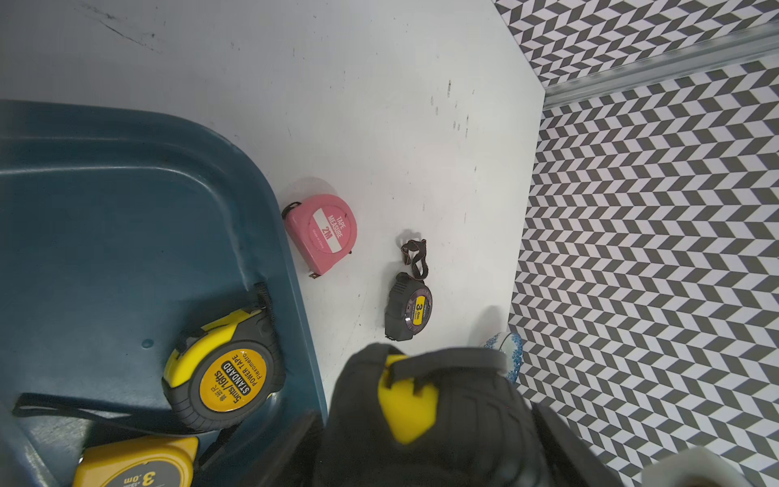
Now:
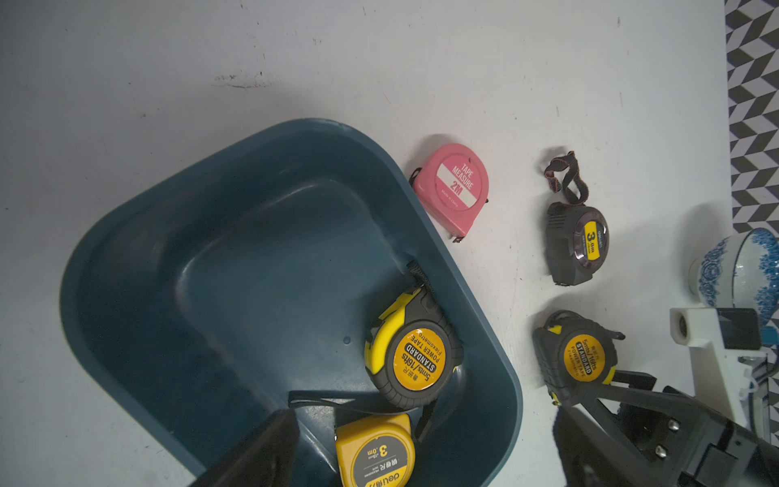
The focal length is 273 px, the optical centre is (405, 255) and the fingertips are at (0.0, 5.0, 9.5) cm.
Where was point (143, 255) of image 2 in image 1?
out of view
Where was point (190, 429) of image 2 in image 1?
out of view
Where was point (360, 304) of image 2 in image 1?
[183, 308]
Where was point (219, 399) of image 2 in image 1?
out of view
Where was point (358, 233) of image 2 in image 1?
[211, 236]
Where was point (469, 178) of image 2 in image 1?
[340, 229]
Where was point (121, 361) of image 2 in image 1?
out of view
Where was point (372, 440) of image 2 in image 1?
[137, 465]
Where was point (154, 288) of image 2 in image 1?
out of view
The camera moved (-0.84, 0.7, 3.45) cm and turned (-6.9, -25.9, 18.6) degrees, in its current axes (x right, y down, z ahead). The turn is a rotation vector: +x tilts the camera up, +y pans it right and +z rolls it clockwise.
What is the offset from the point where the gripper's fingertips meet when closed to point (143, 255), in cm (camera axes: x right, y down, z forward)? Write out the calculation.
In image 1: out of view, so can't triangulate
Depth ≈ 14.2 cm
Right of the camera = (x - centre x) * depth / focal length = (143 - 405) * 14.2 / 273 = -13.6 cm
Down from the camera = (y - centre y) * depth / focal length = (255 - 255) * 14.2 / 273 = 0.0 cm
Offset = (right, down, depth) - fingertips = (-13.6, 0.0, 14.2) - (0.0, 5.0, 9.5) = (-13.6, -5.0, 4.7) cm
Would the fingertips close on that exact spot? no
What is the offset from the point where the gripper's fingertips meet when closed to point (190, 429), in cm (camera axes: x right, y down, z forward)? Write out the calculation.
In image 1: out of view, so can't triangulate
Depth ≈ 13.7 cm
Right of the camera ≈ -10.9 cm
Down from the camera ≈ 8.2 cm
Offset = (right, down, depth) - fingertips = (-10.9, 8.2, 13.7) - (0.0, 5.0, 9.5) = (-10.9, 3.2, 4.2) cm
Would the fingertips close on that exact spot? no
